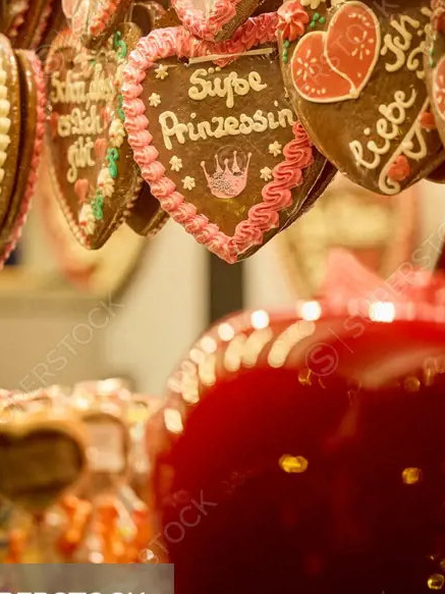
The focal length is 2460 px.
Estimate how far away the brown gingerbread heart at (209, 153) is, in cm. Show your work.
Endpoints: (171, 26), (243, 259)
Physical size ~ 17.1 cm
Size in the image = sqrt((243 - 171)**2 + (259 - 26)**2) = 244 px
Distance from the camera = focal length * physical size / size in the image = 2460 * 17.1 / 244 = 172.4 cm
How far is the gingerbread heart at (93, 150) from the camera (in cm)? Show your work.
Endpoints: (91, 48), (95, 249)
Physical size ~ 15.0 cm
Size in the image = sqrt((95 - 91)**2 + (249 - 48)**2) = 201 px
Distance from the camera = focal length * physical size / size in the image = 2460 * 15.0 / 201 = 183.6 cm
